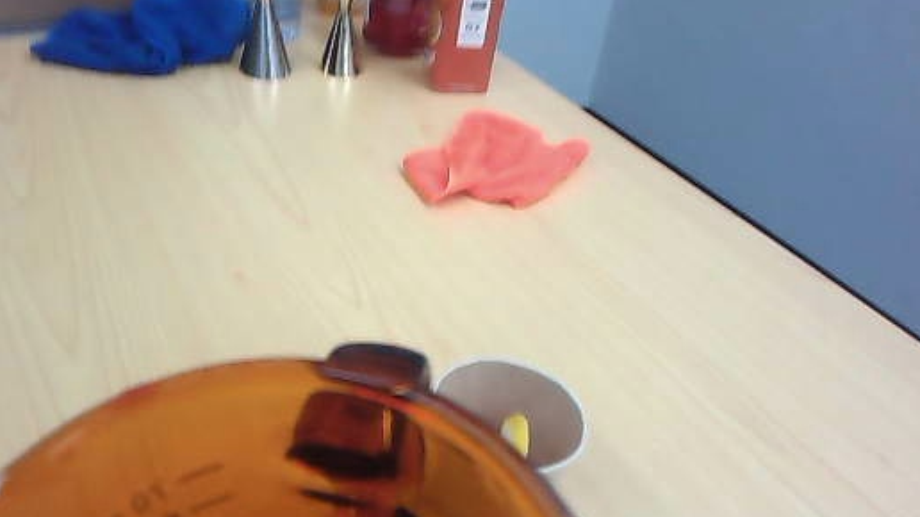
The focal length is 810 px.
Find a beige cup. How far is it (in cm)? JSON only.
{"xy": [500, 389], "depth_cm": 41.8}
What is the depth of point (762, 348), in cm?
58.8
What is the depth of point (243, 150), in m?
0.776
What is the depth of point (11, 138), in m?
0.760
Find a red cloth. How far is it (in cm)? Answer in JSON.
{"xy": [496, 157], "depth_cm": 75.4}
